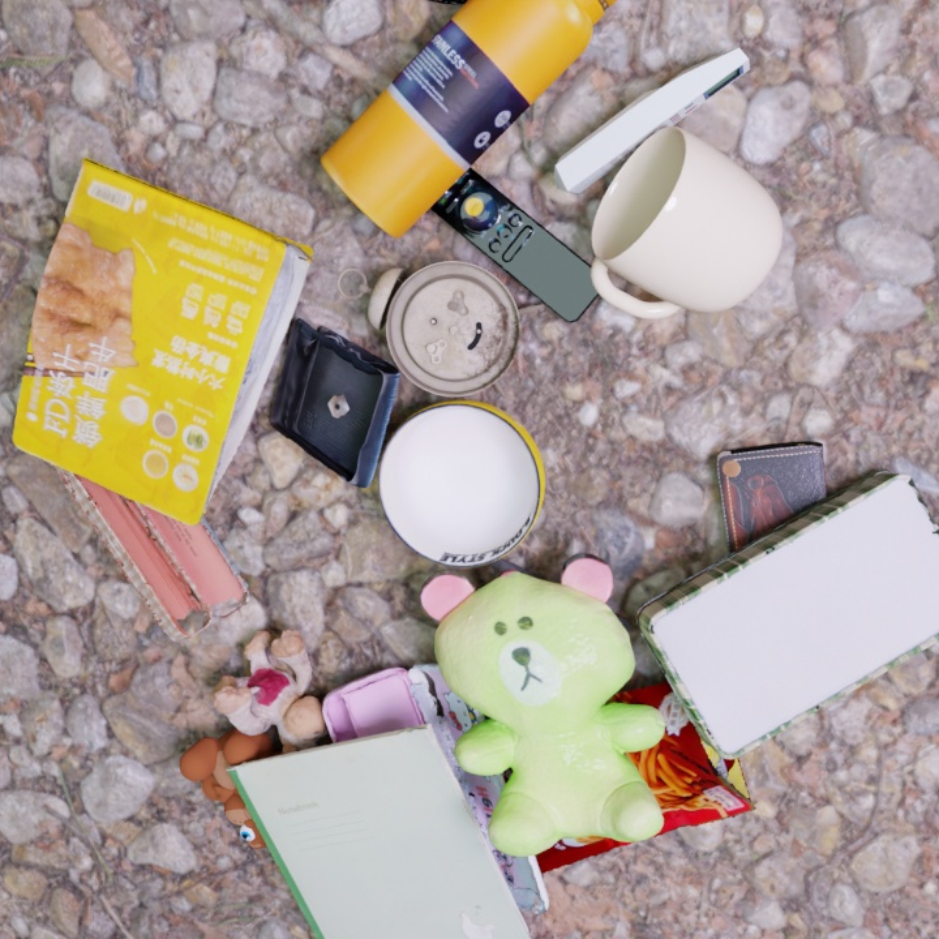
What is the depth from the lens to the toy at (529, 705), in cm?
82.4
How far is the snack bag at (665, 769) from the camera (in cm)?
89.9
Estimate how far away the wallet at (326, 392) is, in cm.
86.3
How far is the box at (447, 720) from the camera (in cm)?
91.5
